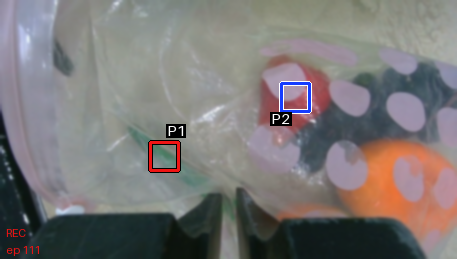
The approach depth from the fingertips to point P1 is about 5.9 centimetres.
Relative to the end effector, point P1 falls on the left.
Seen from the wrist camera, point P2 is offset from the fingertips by 4.1 centimetres to the right.
